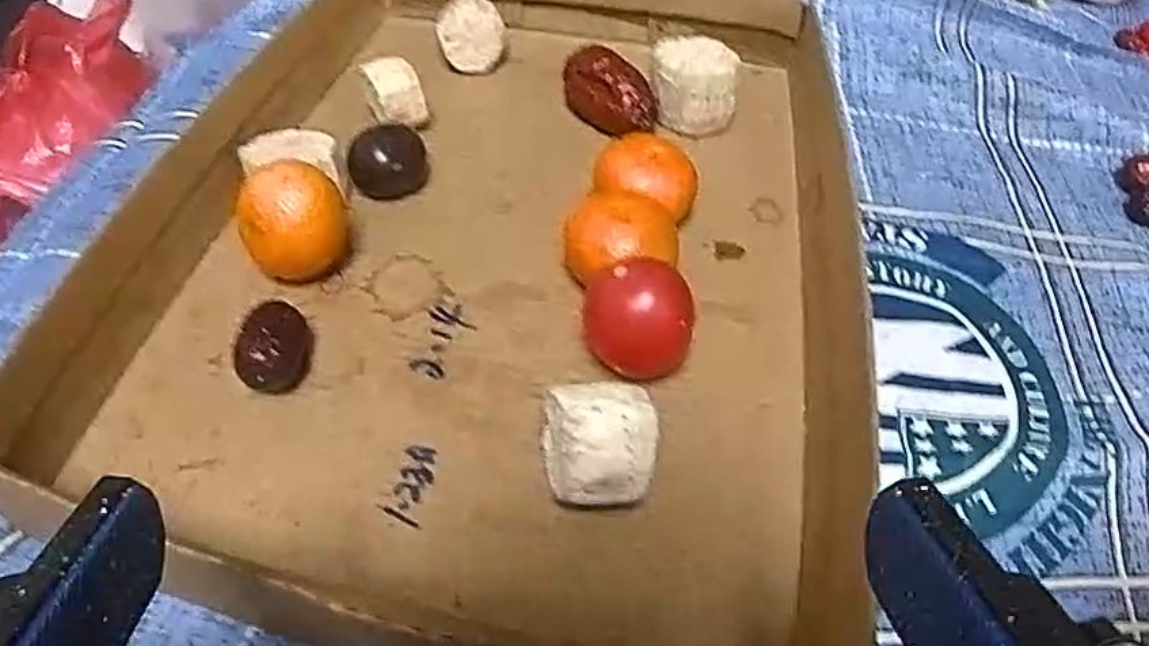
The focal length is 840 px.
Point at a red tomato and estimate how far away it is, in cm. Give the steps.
Location: (636, 312)
Opposite edges: (582, 319), (695, 319)
Span in the image = 695 - 582 = 113 px
Actual span: about 3.0 cm
Distance = focal length * actual span / span in the image = 840 * 3.0 / 113 = 22.3 cm
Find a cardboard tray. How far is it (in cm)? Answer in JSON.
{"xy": [719, 601], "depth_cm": 17.8}
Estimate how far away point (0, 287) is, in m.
0.242
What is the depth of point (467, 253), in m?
0.265
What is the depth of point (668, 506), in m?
0.198
